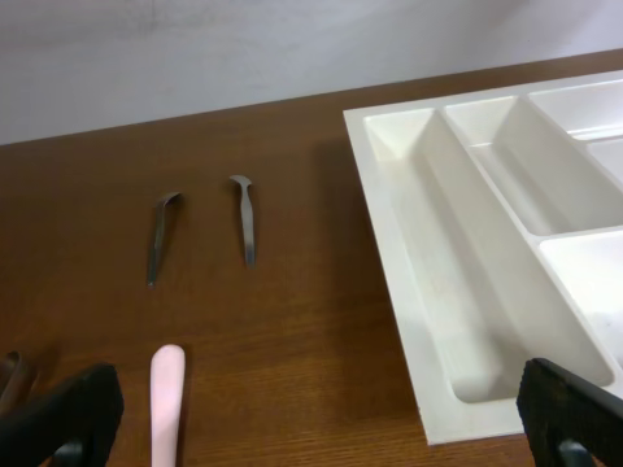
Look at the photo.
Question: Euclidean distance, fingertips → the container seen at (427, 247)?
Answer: About 25.7 cm from the container seen at (427, 247).

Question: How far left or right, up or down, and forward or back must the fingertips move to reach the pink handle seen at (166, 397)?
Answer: Move 9.5 cm to the left, 12.9 cm down and 11.4 cm forward.

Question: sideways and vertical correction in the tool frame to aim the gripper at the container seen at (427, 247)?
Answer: The sideways and vertical offset from the gripper's axis to the container seen at (427, 247) is 8.3 cm to the right and 8.5 cm down.

